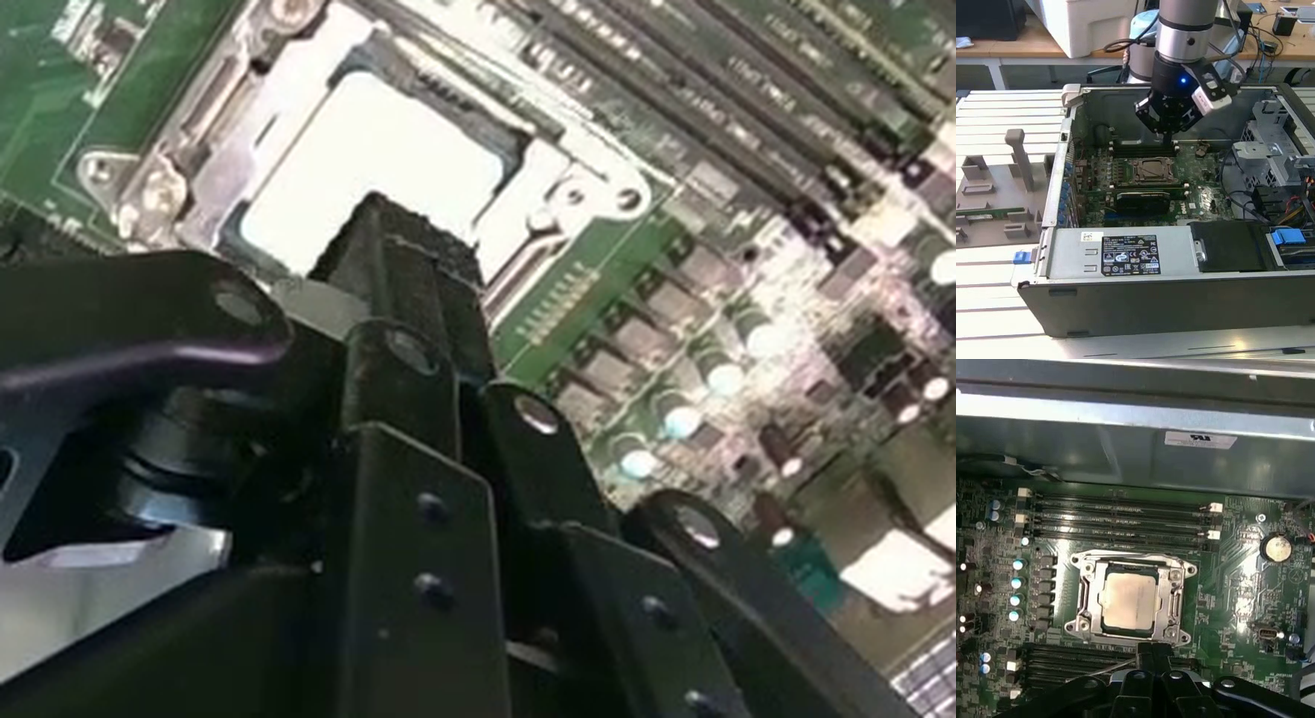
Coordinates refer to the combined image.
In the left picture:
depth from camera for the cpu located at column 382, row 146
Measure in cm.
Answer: 22.7 cm
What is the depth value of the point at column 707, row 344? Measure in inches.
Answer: 10.8 in
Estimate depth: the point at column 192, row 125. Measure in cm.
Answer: 22.0 cm
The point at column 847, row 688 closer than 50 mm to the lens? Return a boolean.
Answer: False
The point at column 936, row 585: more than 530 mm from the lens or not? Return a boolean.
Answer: False
